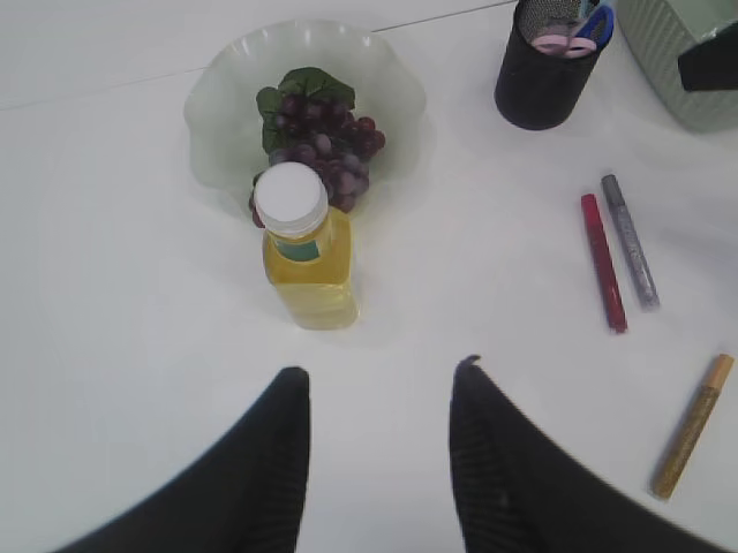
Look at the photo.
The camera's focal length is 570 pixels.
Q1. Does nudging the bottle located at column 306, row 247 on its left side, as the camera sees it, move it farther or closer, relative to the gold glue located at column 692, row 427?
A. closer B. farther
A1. A

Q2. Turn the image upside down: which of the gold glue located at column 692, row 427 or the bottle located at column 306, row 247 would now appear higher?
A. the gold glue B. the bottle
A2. A

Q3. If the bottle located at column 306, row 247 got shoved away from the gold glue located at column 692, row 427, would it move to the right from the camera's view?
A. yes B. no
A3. B

